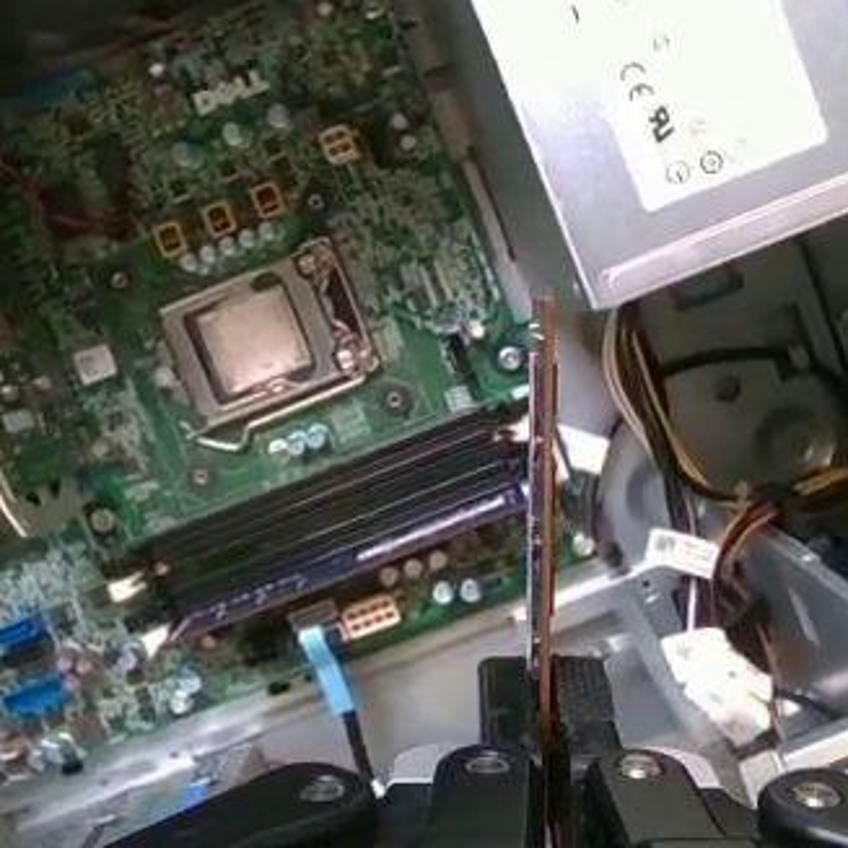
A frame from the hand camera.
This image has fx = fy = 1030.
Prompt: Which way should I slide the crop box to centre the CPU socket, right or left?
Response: Left.

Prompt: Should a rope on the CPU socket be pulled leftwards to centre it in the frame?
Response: No.

